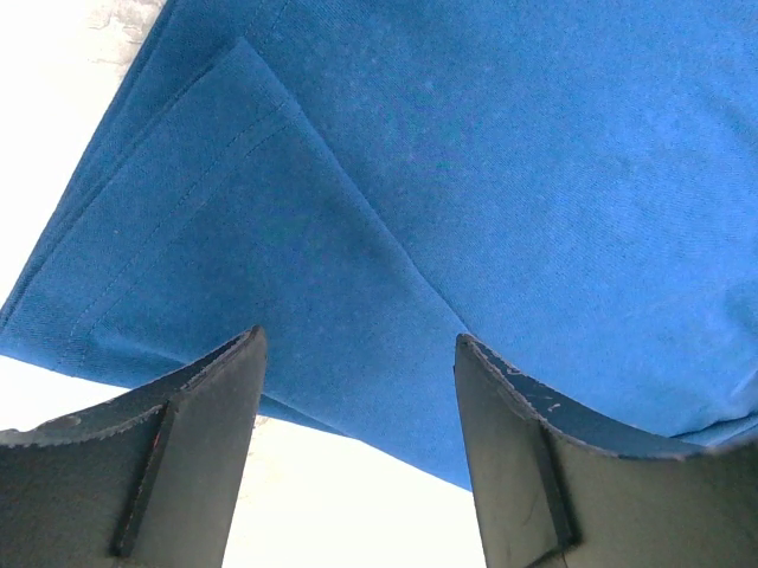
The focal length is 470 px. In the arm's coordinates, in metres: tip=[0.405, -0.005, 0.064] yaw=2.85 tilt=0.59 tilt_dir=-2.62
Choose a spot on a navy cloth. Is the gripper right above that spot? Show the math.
Navy cloth: at (370, 180)
Going straight down, the gripper lands at: (314, 281)
Gap right in the picture ≈ 0.025 m
Gap up in the picture ≈ 0.040 m
Picture right, in the arm's axes = (cos(yaw), sin(yaw)) = (cos(2.85), sin(2.85)) = (-0.958, 0.287)
Picture up, in the arm's axes = (-sin(yaw), cos(yaw)) = (-0.287, -0.958)
Move = gap right × picture right + gap up × picture up = 0.025 × (-0.958, 0.287) + 0.040 × (-0.287, -0.958) = (-0.035, -0.031) m
Goal = tip + move = (0.405, -0.005) + (-0.035, -0.031) = (0.370, -0.036) m
Distance to move = √((-0.035)² + (-0.031)²) = 0.047 m
Lined up (within 0.02 m)? 0.047 ≥ 0.02, so no
